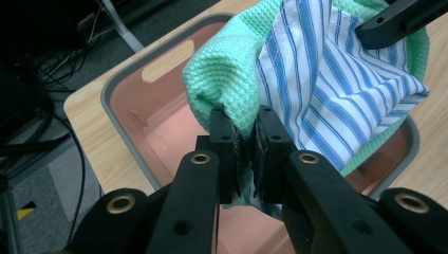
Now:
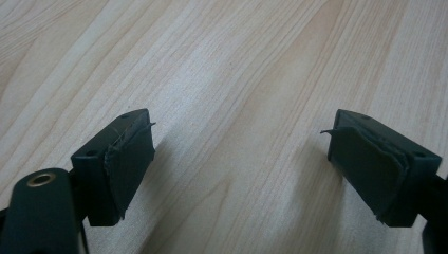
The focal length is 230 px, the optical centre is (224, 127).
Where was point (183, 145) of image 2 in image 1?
out of view
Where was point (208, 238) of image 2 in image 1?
out of view
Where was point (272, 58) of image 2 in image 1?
out of view
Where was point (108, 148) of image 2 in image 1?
on the gripper
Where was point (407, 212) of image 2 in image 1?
on the gripper
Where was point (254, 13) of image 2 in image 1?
out of view
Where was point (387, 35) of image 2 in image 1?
out of view
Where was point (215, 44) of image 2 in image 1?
out of view
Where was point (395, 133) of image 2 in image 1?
on the gripper
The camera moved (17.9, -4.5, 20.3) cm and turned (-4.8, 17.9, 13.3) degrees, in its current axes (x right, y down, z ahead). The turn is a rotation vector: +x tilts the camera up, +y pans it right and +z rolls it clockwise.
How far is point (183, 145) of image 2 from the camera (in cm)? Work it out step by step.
Same point in image 1: out of view, so can't triangulate
Estimated depth ≈ 10.4 cm
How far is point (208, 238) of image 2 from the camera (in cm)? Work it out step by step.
Same point in image 1: out of view, so can't triangulate
Estimated depth ≈ 8.8 cm
